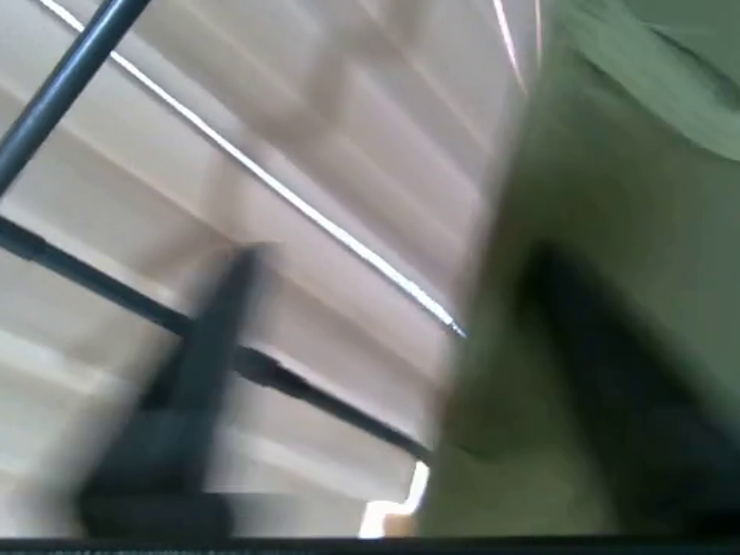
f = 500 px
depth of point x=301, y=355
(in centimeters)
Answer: 86.2 cm from the camera.
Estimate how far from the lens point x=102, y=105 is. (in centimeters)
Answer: 57.2 cm from the camera.
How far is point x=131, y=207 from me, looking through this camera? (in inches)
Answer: Point x=131, y=207 sits about 25.0 in away.
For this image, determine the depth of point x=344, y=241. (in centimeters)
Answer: Approximately 78.6 cm.
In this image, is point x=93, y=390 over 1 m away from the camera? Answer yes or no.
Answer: no
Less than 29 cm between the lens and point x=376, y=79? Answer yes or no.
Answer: no
